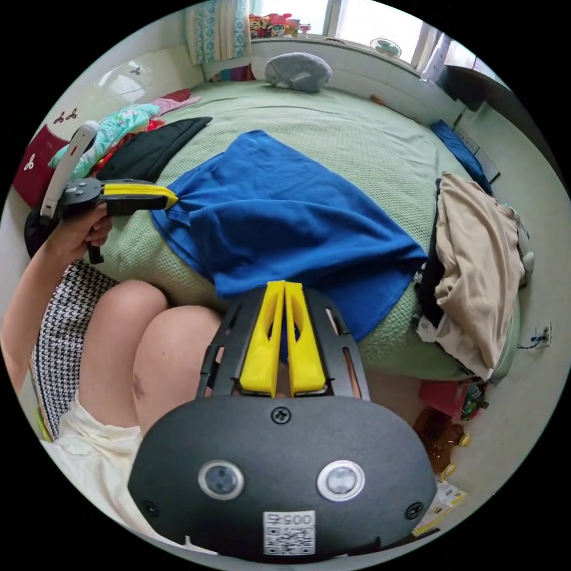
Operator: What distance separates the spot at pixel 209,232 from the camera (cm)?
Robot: 17.9 cm.
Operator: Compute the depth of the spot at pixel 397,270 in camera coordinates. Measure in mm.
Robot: 201 mm.
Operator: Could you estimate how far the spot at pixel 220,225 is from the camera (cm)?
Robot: 17.8 cm.
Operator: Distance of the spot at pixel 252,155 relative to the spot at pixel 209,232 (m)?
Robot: 0.210 m.
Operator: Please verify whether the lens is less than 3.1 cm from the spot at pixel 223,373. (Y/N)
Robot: N.
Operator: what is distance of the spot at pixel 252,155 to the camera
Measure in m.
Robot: 0.259 m.
